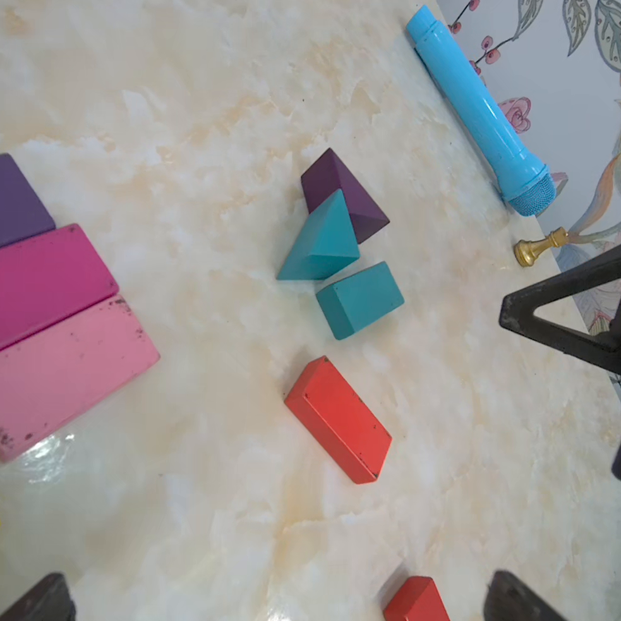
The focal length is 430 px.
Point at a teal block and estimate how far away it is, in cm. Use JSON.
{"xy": [357, 300], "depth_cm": 25.0}
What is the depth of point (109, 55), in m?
0.21
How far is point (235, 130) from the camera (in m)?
0.25
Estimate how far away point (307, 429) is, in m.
0.22
